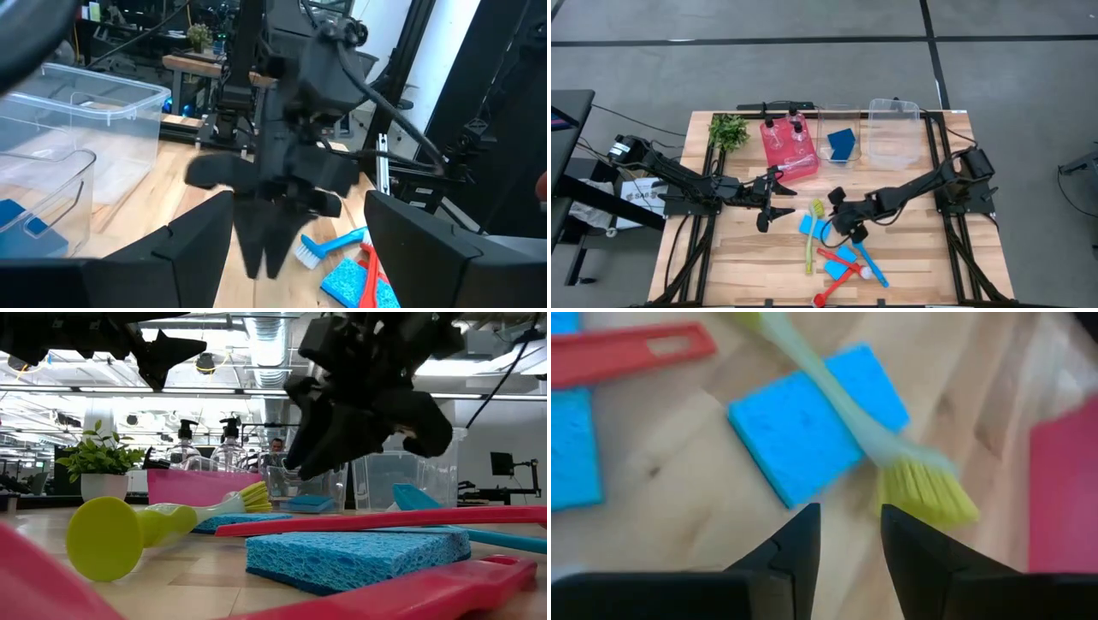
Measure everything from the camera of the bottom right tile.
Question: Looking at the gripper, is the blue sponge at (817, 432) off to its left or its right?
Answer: left

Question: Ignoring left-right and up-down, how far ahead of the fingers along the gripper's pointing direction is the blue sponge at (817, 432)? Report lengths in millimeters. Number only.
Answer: 77

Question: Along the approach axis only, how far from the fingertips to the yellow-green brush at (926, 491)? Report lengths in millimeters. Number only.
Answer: 67

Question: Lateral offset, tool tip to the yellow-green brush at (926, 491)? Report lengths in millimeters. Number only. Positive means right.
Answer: 56

